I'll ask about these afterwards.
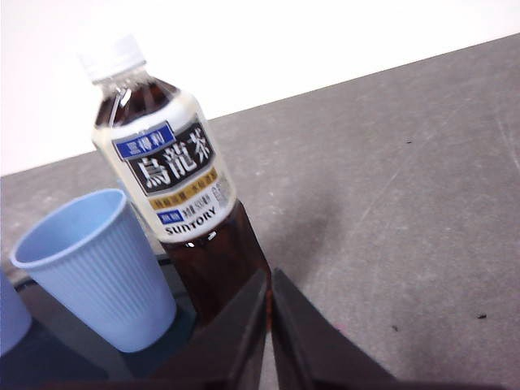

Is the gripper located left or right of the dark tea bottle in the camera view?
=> right
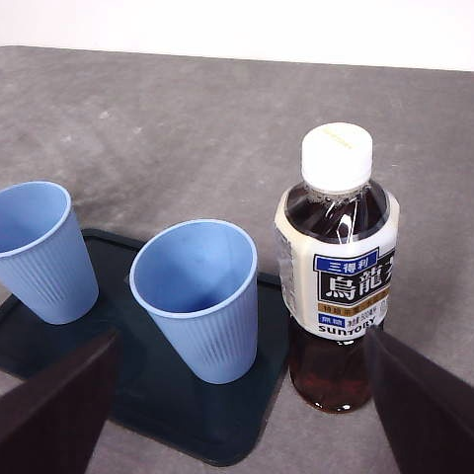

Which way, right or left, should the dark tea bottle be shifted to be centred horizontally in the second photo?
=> left
